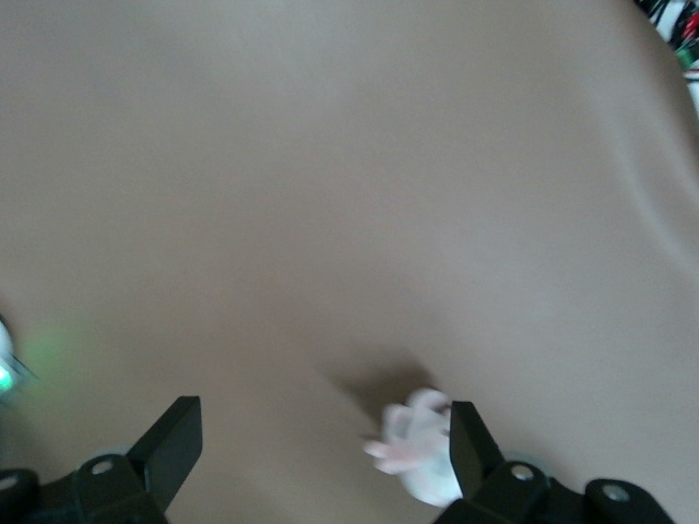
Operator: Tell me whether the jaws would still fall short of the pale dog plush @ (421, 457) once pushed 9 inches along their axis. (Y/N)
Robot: Y.
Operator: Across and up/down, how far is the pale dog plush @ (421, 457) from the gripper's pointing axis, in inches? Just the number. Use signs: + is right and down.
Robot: [3.9, 8.8]
